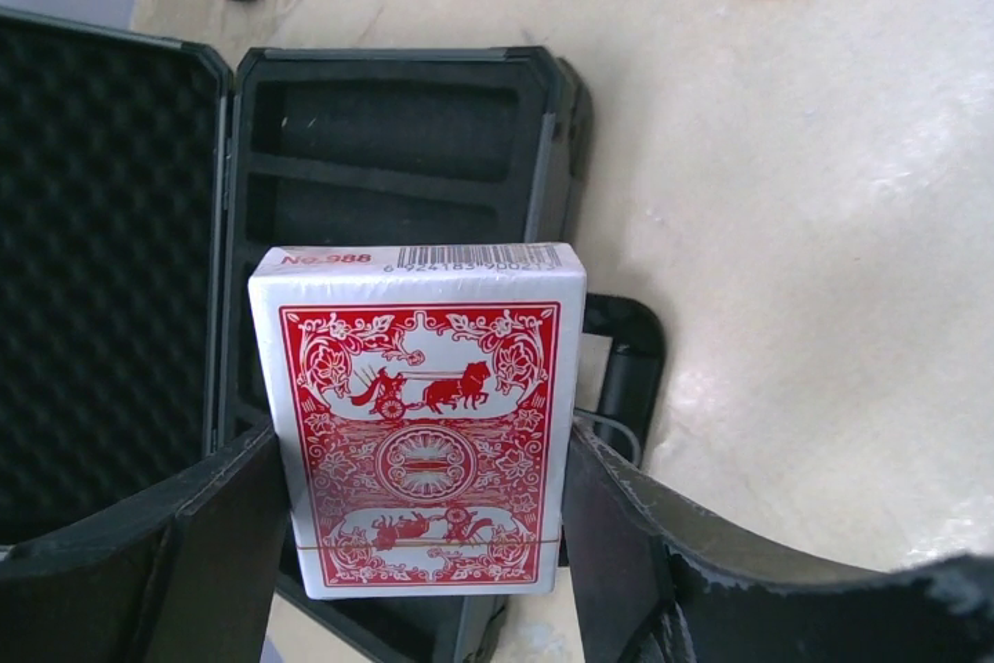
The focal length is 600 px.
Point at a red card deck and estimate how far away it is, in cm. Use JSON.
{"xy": [416, 337], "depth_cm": 11.6}
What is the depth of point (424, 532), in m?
0.141
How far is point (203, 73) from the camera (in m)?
0.349
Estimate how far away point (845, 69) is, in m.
0.231
